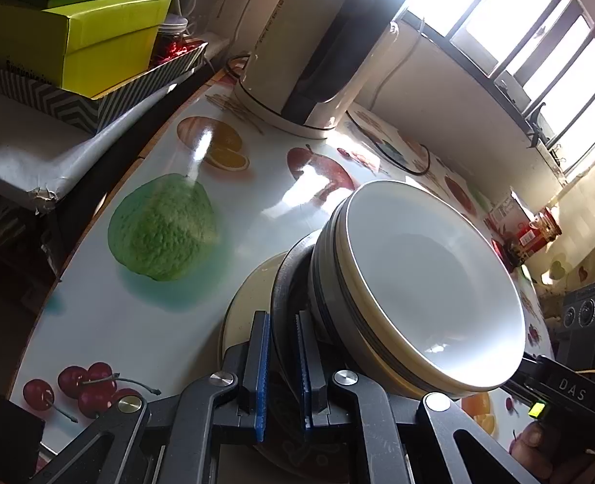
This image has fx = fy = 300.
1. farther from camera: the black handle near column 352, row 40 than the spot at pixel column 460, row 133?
Nope
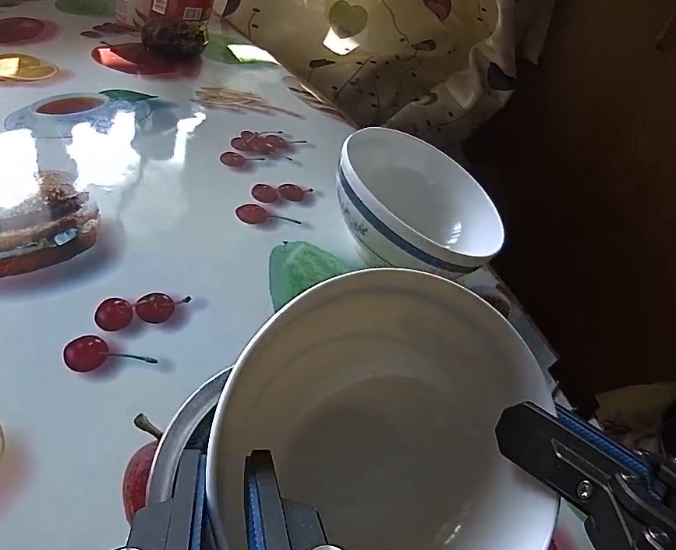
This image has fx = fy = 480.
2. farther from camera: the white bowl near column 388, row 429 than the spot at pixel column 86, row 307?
Nope
